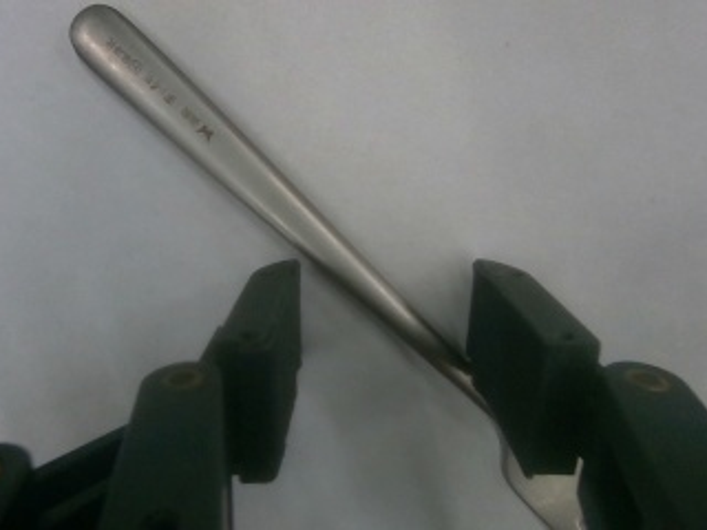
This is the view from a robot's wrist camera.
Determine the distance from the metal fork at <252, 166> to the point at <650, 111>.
92 millimetres
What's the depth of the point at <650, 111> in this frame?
111 millimetres
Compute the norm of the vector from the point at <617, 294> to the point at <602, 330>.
9 millimetres
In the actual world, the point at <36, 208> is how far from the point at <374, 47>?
84 millimetres
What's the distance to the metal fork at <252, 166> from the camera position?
107 millimetres
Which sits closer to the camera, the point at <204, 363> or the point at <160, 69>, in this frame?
the point at <204, 363>
